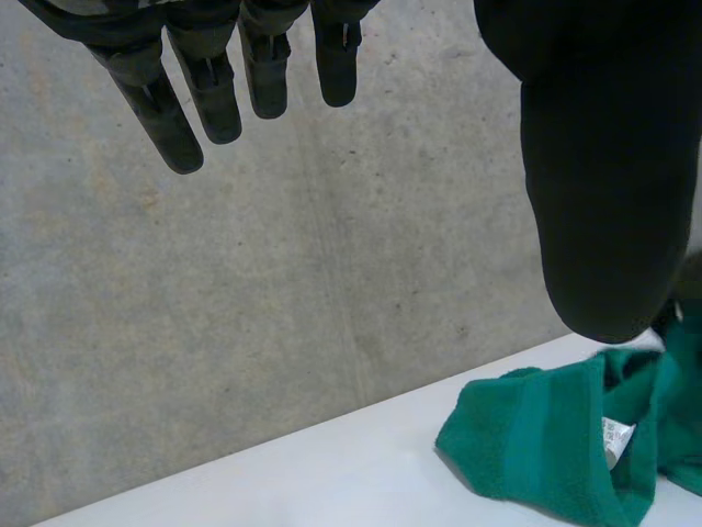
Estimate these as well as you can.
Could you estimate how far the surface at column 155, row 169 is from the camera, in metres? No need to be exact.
0.63 metres
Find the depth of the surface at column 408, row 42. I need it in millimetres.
744 millimetres
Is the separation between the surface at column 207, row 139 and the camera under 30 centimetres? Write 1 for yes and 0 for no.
0
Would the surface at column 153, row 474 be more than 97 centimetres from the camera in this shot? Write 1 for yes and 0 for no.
0
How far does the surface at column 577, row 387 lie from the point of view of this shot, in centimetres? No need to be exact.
43 centimetres
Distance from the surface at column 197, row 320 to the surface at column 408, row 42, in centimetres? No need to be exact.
58 centimetres
